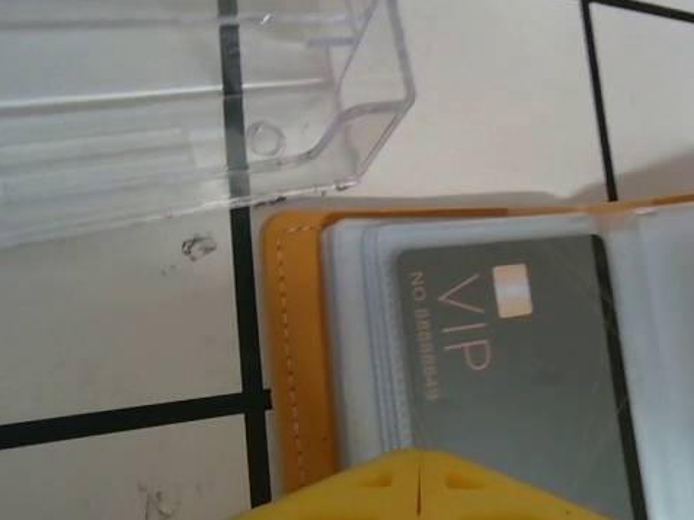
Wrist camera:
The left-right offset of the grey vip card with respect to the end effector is 2.1 cm right.
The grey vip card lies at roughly 12.2 cm from the camera.
